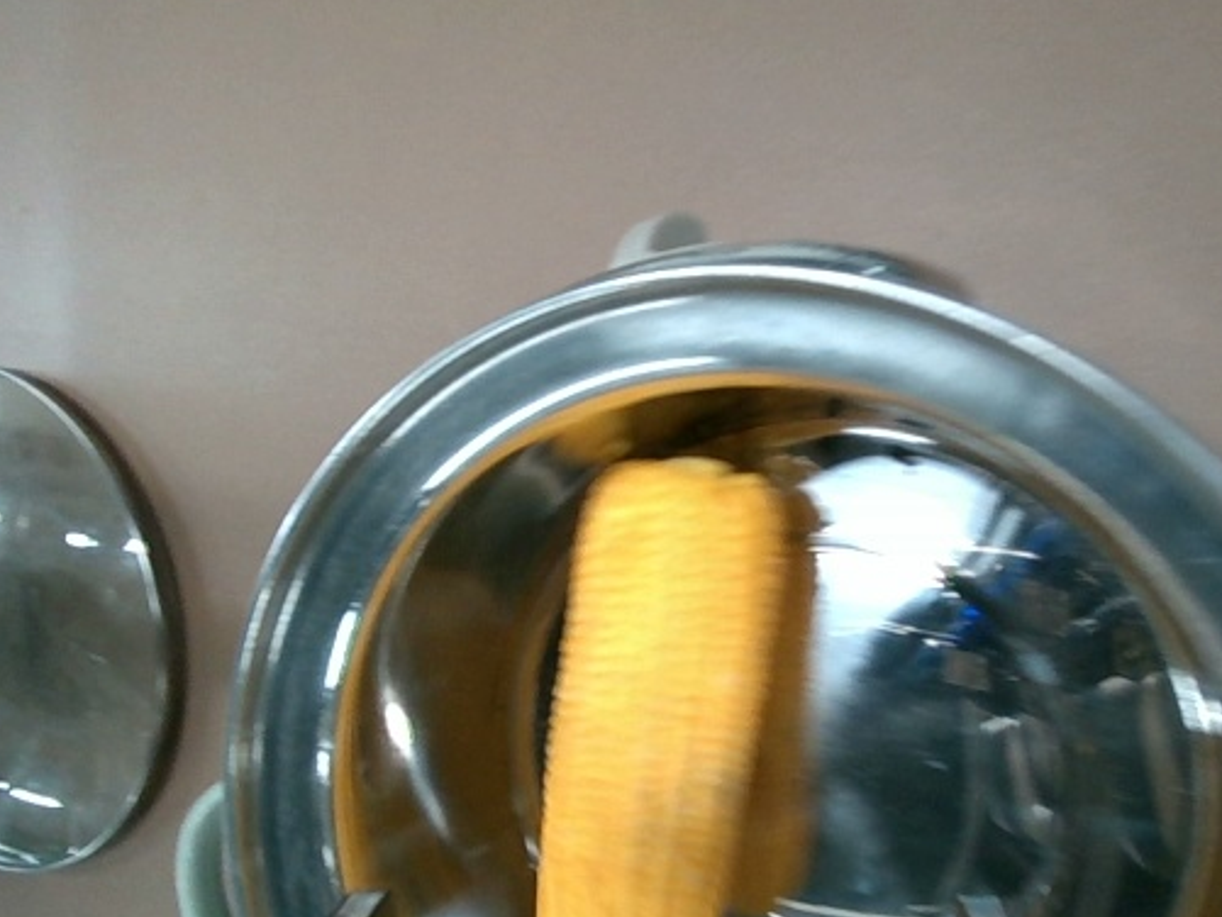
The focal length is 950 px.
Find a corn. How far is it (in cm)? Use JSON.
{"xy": [654, 793], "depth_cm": 21.9}
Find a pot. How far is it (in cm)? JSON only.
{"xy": [1130, 474], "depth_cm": 16.3}
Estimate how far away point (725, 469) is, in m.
0.222
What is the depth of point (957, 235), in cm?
27.8
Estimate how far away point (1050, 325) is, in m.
0.272
